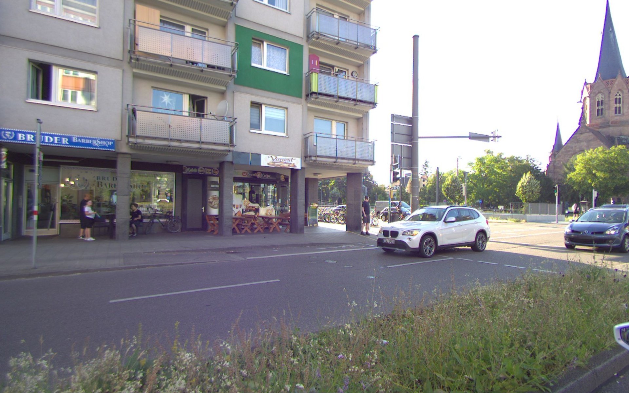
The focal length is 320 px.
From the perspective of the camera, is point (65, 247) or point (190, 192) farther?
point (190, 192)

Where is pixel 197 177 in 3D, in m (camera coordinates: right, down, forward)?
(-5.84, -1.00, 15.78)

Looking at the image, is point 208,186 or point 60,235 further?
point 208,186

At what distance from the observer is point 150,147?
1208 centimetres

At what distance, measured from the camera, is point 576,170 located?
71059mm

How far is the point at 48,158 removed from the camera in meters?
11.9

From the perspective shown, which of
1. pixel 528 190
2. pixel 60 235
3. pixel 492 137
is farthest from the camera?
pixel 528 190

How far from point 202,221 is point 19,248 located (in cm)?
716

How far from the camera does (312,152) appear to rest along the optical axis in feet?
53.8

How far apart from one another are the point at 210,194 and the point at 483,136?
1898 centimetres

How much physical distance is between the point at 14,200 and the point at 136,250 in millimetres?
6669

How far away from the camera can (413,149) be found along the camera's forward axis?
19.7m

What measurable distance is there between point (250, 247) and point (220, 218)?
3.25 meters

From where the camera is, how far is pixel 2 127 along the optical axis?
9.85 m

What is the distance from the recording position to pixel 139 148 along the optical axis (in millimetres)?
11930

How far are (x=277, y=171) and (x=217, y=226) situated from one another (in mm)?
6135

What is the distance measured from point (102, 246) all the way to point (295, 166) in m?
8.33

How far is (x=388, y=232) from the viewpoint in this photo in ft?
34.9

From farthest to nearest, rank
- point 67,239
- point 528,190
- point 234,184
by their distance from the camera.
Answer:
point 528,190
point 234,184
point 67,239

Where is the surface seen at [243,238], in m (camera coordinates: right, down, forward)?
(-2.82, 1.46, 12.45)

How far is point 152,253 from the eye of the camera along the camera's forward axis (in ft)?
30.1

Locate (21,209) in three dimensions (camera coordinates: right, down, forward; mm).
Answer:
(-11708, 394, 12796)

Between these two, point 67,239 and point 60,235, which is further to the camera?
point 60,235
